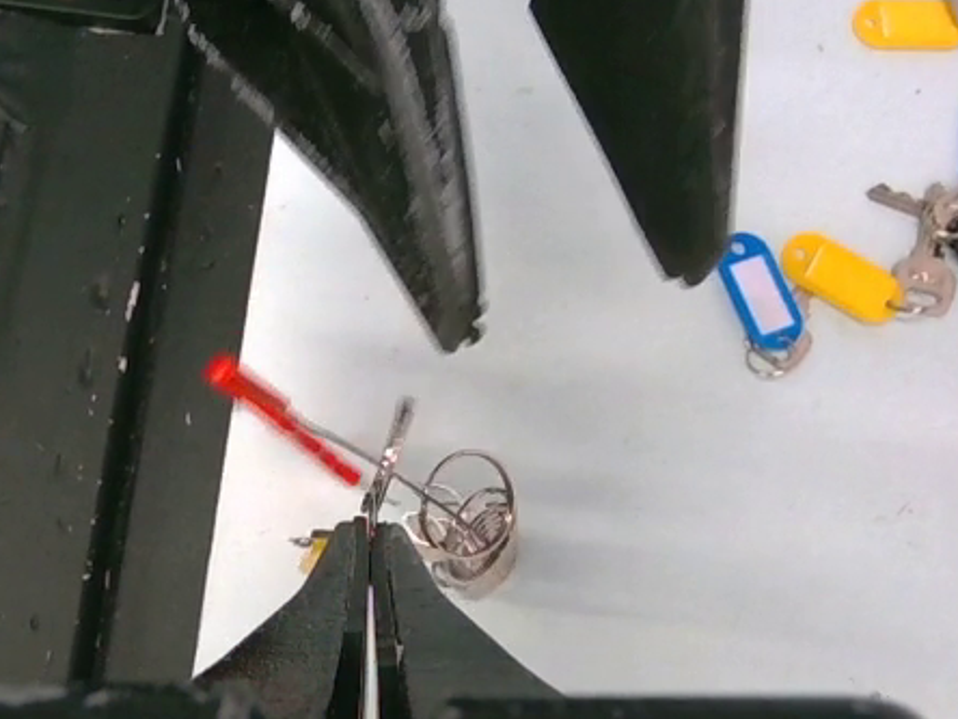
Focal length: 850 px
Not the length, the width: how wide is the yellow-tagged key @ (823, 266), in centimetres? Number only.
2.3
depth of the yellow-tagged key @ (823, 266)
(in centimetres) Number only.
32.4
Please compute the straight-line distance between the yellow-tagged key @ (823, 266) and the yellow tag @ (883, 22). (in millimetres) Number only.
109
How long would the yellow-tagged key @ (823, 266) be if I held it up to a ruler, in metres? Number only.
0.048
